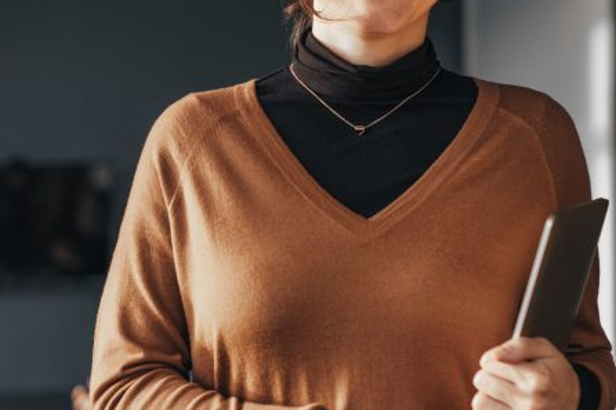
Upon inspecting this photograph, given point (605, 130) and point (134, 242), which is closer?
point (134, 242)

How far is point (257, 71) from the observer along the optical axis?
349 inches

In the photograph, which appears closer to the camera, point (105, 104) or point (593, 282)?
point (593, 282)

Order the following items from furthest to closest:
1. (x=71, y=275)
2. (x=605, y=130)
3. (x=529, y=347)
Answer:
1. (x=71, y=275)
2. (x=605, y=130)
3. (x=529, y=347)

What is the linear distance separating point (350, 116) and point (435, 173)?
10 centimetres

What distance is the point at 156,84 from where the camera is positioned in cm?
889

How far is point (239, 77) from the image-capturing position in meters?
9.07

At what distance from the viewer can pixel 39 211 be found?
873 centimetres

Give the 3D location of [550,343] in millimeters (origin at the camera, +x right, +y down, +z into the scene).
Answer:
(223, 127, 1528)

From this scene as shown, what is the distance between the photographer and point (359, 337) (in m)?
1.52

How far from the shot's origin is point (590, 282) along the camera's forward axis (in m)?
1.69

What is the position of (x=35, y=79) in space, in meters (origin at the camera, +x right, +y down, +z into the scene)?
(-1.49, -0.69, 8.80)

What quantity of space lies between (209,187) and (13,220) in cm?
729

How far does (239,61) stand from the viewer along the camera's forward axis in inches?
353

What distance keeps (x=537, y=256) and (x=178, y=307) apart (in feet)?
1.20

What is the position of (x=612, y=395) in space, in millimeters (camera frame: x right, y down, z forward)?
(296, 185, 1621)

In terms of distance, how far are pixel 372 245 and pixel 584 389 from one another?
251 millimetres

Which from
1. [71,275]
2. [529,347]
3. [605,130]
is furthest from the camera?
[71,275]

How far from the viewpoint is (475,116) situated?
1611mm

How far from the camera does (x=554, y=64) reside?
7.50 m

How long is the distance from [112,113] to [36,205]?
2.14 ft

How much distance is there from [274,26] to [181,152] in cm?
740

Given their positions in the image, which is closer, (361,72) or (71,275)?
(361,72)
